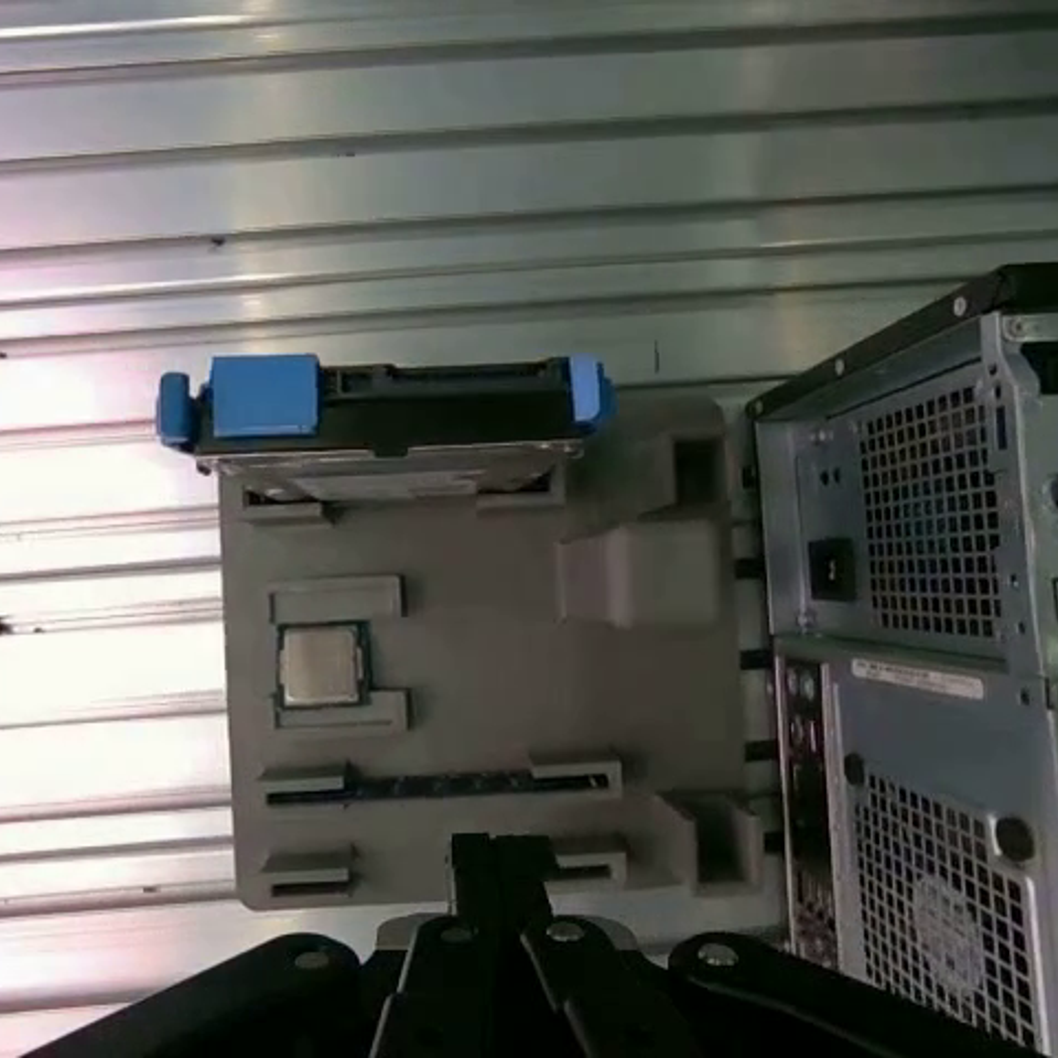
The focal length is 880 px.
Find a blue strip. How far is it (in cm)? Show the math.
Position in the image: (263, 395)
Edges: (210, 396), (318, 396)
Span in the image = 318 - 210 = 108 px
Physical span ≈ 2.7 cm
Distance = focal length × physical span / span in the image = 880 × 2.7 / 108 = 22.0 cm
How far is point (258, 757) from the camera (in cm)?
36.4
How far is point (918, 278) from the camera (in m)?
0.389
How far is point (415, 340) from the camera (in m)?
0.383
